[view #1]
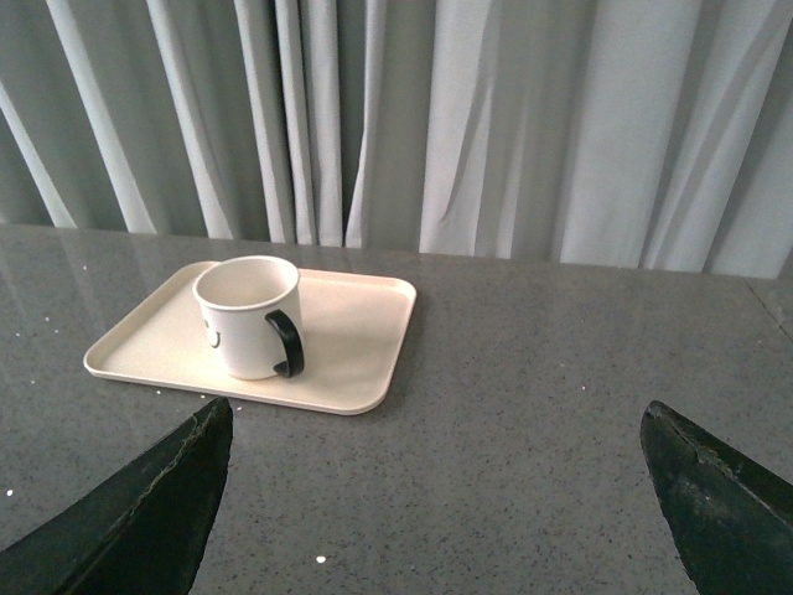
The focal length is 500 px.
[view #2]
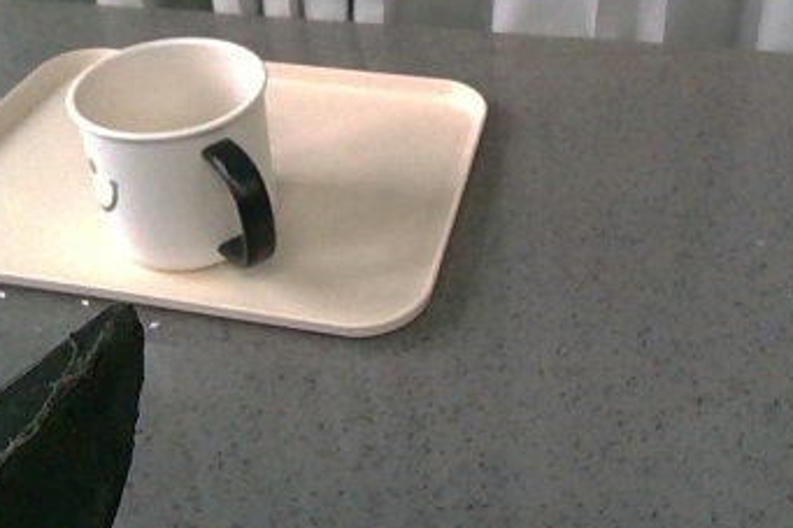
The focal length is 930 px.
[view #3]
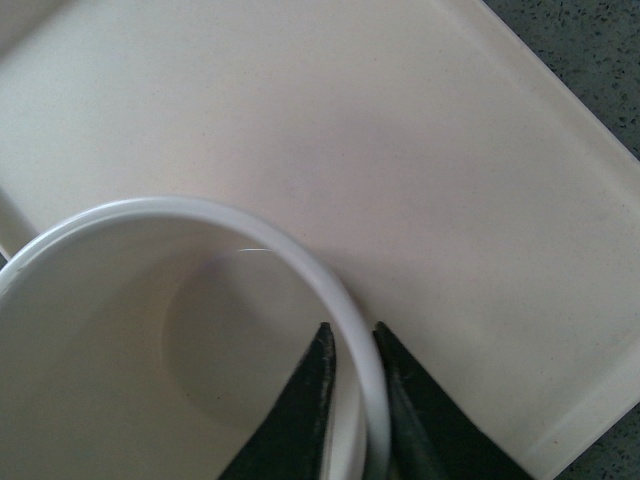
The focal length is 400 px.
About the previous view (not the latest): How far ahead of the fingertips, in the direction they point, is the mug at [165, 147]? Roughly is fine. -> about 281 mm
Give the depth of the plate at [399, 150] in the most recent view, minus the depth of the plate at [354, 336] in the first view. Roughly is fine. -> -352 mm
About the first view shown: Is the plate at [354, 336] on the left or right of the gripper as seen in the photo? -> left
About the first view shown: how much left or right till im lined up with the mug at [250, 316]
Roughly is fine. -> left by 134 mm
